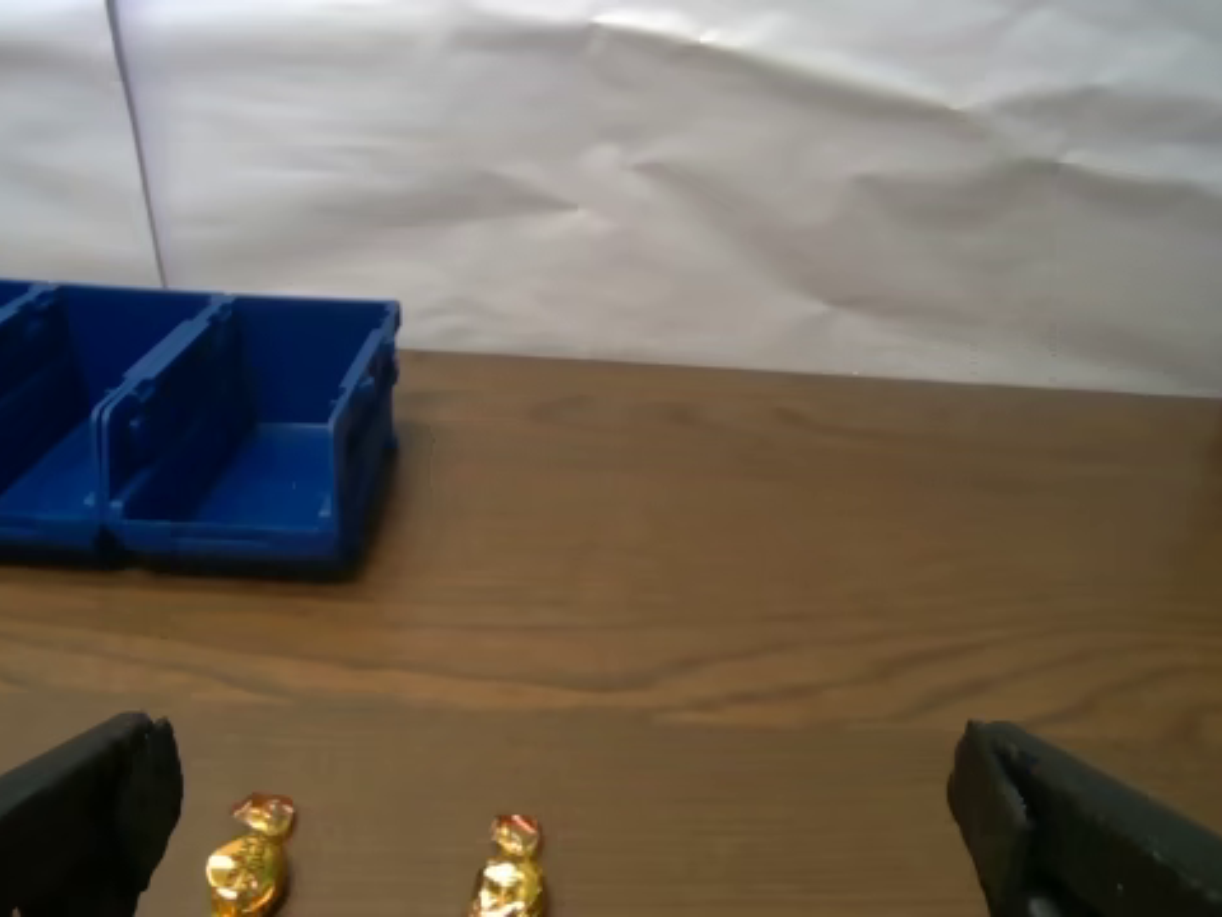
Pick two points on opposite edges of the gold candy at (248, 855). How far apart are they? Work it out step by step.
Real span ≈ 2.1 cm
Opposite edges: (210, 855), (283, 855)
Span in the image = 283 - 210 = 73 px
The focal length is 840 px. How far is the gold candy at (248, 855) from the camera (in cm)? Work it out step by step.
Distance from the camera = focal length · real span / span in the image = 840 · 2.1 / 73 = 24.2 cm
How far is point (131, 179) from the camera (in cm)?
54.5
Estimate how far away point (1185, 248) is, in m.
0.577
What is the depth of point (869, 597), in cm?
39.4
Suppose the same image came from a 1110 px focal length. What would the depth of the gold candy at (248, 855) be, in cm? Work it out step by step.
Distance from the camera = focal length · real span / span in the image = 1110 · 2.1 / 73 = 31.9 cm
